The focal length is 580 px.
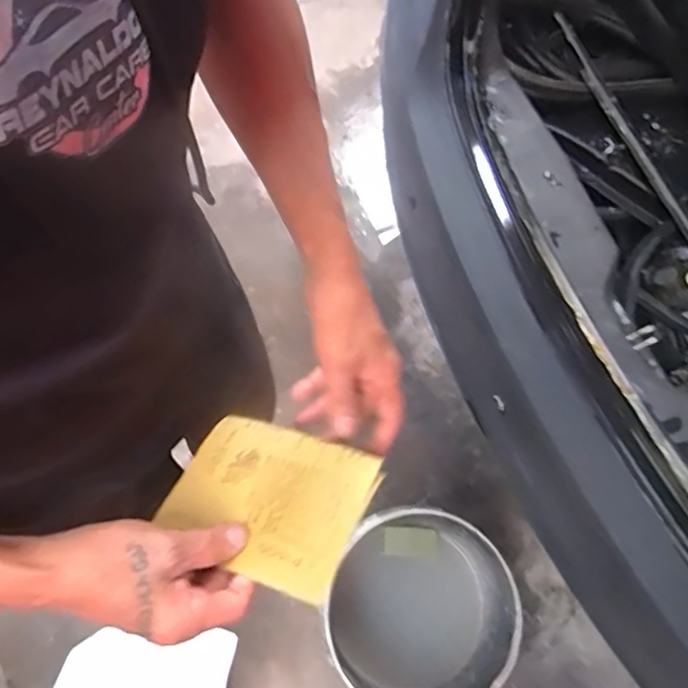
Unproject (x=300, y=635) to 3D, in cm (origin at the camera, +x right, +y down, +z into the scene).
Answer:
(-8.8, 59.2, 118.1)

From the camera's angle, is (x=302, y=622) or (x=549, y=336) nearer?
(x=549, y=336)

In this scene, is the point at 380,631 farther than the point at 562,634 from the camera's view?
No

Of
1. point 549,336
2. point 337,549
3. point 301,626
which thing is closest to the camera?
point 337,549

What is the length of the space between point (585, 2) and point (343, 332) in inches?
32.06

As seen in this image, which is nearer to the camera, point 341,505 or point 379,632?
point 341,505

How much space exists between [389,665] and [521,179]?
0.816m

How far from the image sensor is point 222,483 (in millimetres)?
437

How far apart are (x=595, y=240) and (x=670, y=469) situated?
286 mm

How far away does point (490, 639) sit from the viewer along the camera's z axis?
38.03 inches

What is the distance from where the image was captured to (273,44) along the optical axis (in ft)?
1.313

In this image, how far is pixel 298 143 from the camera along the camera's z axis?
0.425 meters

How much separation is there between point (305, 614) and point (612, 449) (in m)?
0.774

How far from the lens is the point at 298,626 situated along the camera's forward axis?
118.4 cm

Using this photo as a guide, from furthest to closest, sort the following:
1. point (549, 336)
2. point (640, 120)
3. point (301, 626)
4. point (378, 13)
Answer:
point (378, 13)
point (301, 626)
point (640, 120)
point (549, 336)

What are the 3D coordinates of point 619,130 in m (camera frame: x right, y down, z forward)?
(0.380, -0.295, 0.802)

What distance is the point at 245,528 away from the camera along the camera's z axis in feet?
1.360

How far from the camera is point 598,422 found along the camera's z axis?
0.680 metres

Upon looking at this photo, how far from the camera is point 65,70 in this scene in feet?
0.688

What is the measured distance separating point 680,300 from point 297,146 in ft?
2.104

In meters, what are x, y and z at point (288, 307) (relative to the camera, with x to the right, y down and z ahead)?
(-0.143, -0.093, 1.488)

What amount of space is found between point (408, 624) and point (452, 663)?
93 millimetres

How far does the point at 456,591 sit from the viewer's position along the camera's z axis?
1016 millimetres
